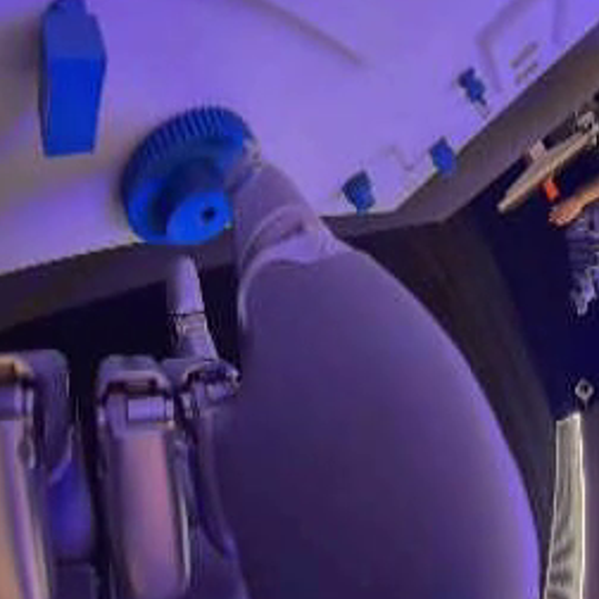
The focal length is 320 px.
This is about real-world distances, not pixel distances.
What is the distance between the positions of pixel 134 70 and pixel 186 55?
1.7 centimetres

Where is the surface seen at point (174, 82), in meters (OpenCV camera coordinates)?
(-0.039, -0.058, 0.090)

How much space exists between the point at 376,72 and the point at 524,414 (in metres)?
2.08

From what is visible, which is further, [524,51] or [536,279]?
[536,279]

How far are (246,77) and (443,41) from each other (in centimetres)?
11.1

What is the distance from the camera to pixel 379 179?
269 mm

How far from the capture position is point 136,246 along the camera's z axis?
0.532ft

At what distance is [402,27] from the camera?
11.4 centimetres

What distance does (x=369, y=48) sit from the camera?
114mm

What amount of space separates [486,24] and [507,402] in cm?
180.2

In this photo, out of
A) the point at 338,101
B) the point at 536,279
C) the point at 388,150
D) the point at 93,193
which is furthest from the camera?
the point at 536,279

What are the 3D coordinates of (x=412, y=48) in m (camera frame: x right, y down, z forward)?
(0.056, -0.098, 0.134)

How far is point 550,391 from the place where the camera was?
2.15m

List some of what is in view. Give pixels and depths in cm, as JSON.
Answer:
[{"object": "blue gear", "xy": [188, 177], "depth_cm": 11.1}]

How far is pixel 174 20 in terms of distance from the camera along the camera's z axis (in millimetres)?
73

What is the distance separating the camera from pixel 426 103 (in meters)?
0.20

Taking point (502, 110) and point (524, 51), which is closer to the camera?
point (524, 51)

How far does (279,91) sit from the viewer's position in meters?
0.12
